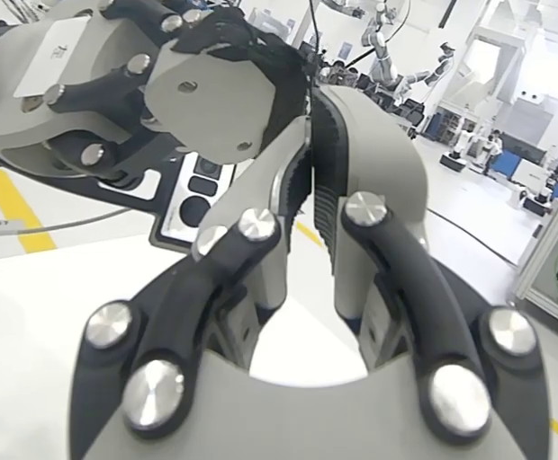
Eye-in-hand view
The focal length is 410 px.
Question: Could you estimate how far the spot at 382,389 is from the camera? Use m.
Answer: 0.066 metres

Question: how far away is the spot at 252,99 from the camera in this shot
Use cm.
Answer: 12.9 centimetres

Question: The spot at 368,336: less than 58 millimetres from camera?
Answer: no

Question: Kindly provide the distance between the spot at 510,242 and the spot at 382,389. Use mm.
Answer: 5099 millimetres

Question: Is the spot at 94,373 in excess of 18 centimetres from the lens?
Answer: no

